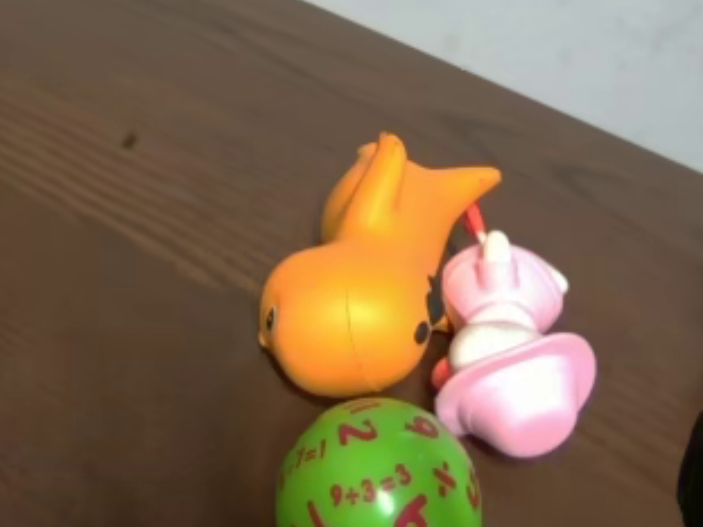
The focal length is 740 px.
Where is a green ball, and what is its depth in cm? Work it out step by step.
Position in the image: (378, 496)
Edges: (279, 496), (480, 496)
Span in pixels = 480 - 279 = 201 px
True span ~ 6.2 cm
Distance = focal length * true span / span in pixels = 740 * 6.2 / 201 = 22.8 cm
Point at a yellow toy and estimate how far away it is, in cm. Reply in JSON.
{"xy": [344, 333], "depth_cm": 27.5}
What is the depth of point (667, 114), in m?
0.584
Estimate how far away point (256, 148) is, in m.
0.441
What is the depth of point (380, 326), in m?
0.276
